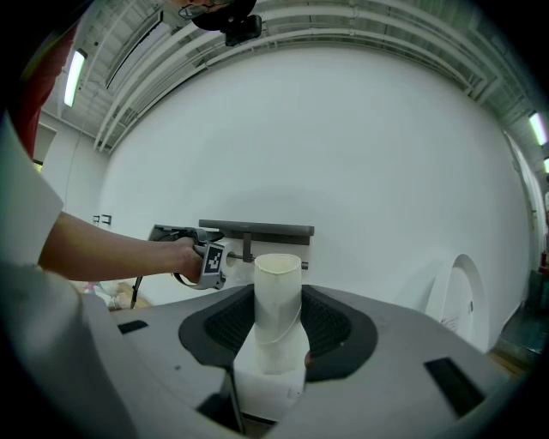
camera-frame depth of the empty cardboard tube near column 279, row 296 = 9.0 centimeters
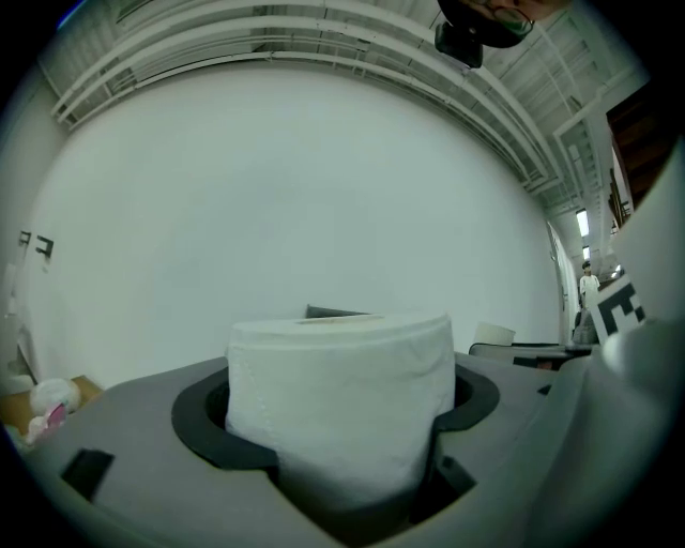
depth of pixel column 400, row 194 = 52.9 centimeters
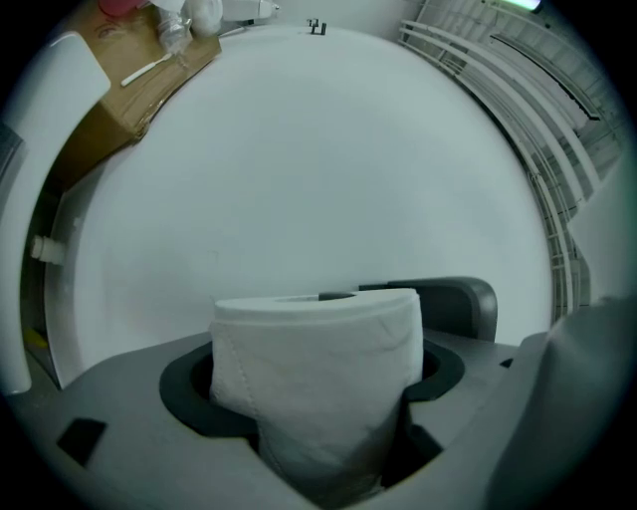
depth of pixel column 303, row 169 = 15.2 centimeters
